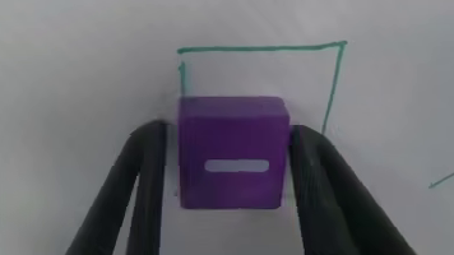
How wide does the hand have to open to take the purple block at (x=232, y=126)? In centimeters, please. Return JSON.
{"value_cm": 2.9}
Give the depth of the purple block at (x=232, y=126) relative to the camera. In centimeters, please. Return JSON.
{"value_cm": 11.0}
